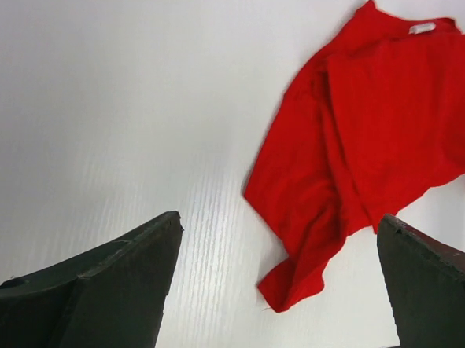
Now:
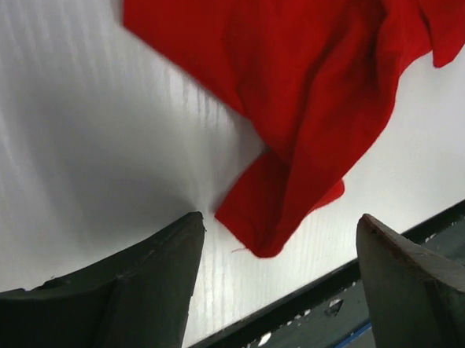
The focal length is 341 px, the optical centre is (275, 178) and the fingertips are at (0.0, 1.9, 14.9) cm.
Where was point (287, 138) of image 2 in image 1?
[297, 251]
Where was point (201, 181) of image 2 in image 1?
[255, 267]
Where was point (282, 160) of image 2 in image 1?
[294, 264]
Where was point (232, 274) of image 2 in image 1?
[259, 326]
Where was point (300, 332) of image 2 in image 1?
out of view
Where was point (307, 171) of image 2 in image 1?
[306, 266]
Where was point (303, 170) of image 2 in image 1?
[304, 265]
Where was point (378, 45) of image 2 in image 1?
[340, 216]
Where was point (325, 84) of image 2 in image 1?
[316, 230]
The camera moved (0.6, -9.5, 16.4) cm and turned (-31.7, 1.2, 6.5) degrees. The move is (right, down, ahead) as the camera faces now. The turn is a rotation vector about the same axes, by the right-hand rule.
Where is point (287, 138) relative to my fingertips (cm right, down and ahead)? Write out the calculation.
In image 1: (297, 251)
Lens distortion: small
Without the rotation = (297, 251) rotated by (31.7, -1.2, -6.5) degrees = (288, 54)
Disparity in y = 54 - 138 = -84 px
Pixels from centre = 54 - 178 = -124 px
Depth = (focal length * move down - pixels from centre * move ahead) / disparity = (341 * (-9.5) - (-124) * 16.4) / (-84) = (-3239.5 - (-2033.6)) / (-84) = -1205.9 / (-84) = 14.4 cm
Right of the camera = (x - centre x) * depth / focal length = (287 - 275) * 14.4 / 341 = 0.5 cm
Down from the camera = (y - centre y) * depth / focal length = (138 - 178) * 14.4 / 341 = -1.7 cm
From the fingertips = (right, down, depth) - fingertips = (0.5, -1.7, 14.4) - (0.0, 1.9, 14.9) = (0.5, -3.6, -0.5) cm
Between the fingers? no
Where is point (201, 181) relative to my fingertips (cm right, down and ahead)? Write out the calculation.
In image 1: (255, 267)
Lens distortion: small
Without the rotation = (255, 267) rotated by (31.7, -1.2, -6.5) degrees = (247, 76)
Disparity in y = 76 - 181 = -105 px
Pixels from centre = 76 - 178 = -102 px
Depth = (focal length * move down - pixels from centre * move ahead) / disparity = (341 * (-9.5) - (-102) * 16.4) / (-105) = (-3239.5 - (-1672.8)) / (-105) = -1566.7 / (-105) = 14.9 cm
Right of the camera = (x - centre x) * depth / focal length = (201 - 275) * 14.9 / 341 = -3.2 cm
Down from the camera = (y - centre y) * depth / focal length = (181 - 178) * 14.9 / 341 = 0.1 cm
From the fingertips = (right, down, depth) - fingertips = (-3.2, 0.1, 14.9) - (0.0, 1.9, 14.9) = (-3.2, -1.8, 0.0) cm
Between the fingers? maybe
